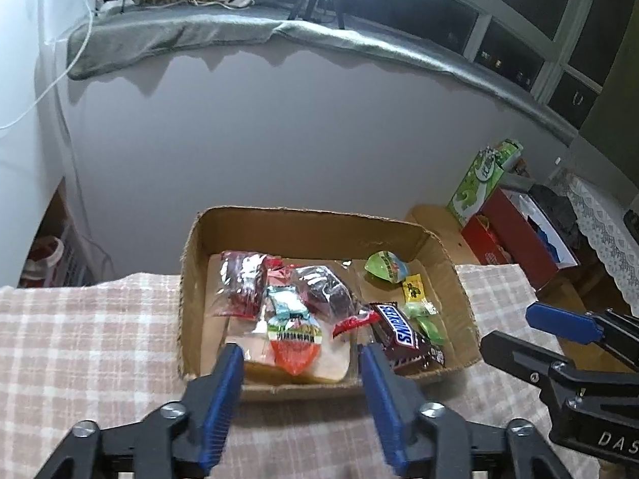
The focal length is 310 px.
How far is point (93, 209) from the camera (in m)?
0.64
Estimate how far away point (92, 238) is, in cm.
70.8
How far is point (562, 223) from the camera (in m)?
0.78
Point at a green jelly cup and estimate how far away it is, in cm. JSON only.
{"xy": [387, 265], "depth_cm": 32.7}
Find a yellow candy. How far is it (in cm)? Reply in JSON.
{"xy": [414, 288], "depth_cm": 33.2}
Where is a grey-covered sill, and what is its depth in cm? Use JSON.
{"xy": [258, 30], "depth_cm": 43.1}
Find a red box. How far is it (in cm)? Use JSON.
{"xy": [516, 237], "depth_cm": 69.7}
